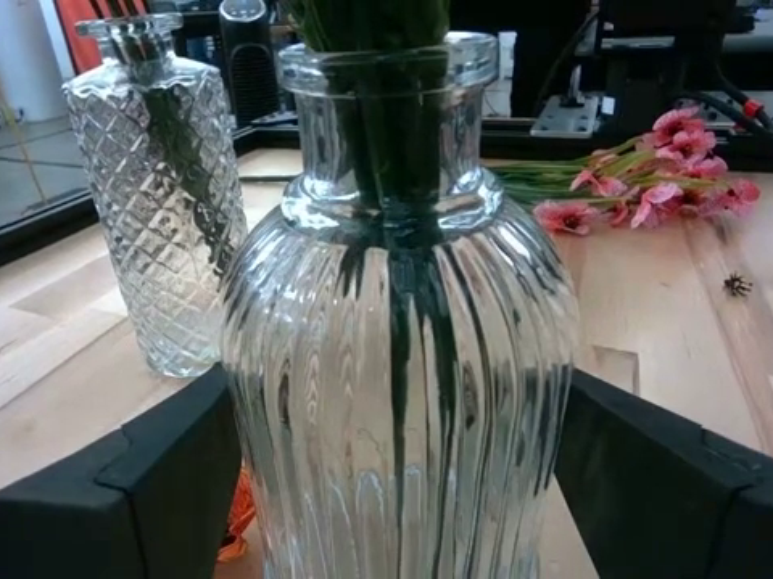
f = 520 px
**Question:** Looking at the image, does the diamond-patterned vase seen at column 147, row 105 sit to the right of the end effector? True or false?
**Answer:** False

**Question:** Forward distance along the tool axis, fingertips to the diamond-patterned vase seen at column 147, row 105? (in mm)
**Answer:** 82 mm

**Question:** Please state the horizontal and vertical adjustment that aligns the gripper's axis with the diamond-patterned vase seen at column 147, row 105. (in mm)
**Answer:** 75 mm to the left and 55 mm up

